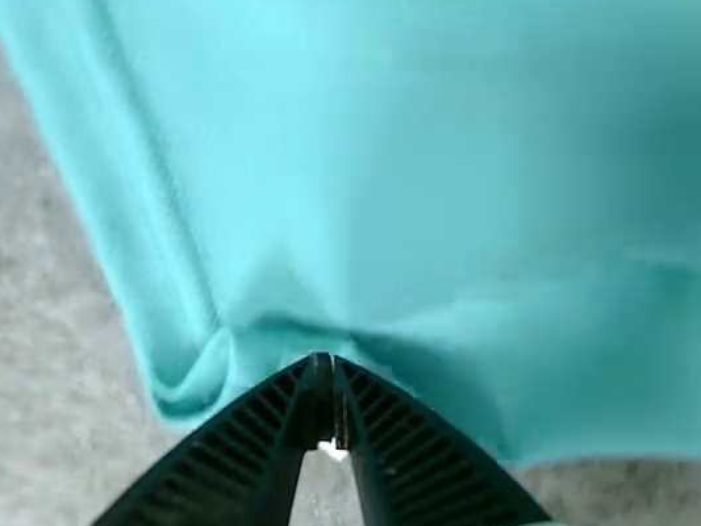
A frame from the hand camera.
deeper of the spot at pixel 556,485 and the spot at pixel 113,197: The spot at pixel 556,485.
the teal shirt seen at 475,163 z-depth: 12.1 cm.
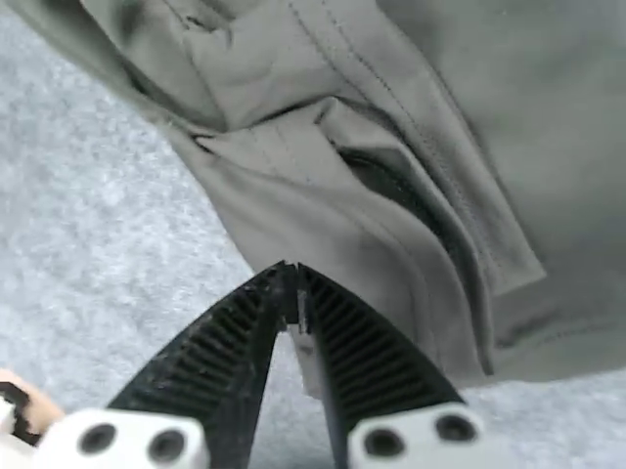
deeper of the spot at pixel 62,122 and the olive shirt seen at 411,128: The spot at pixel 62,122.
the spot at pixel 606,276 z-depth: 15.5 cm.
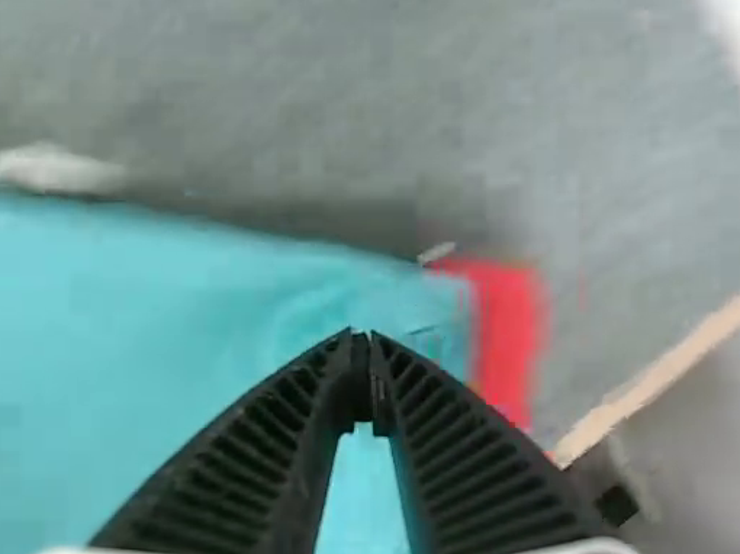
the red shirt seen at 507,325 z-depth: 24.3 cm.
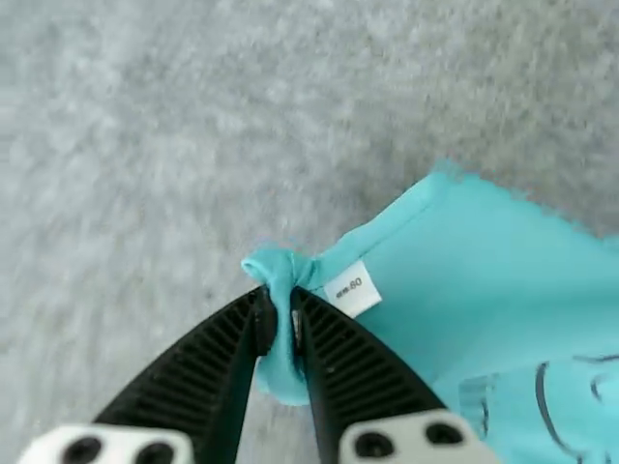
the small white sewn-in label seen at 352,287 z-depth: 13.8 cm.
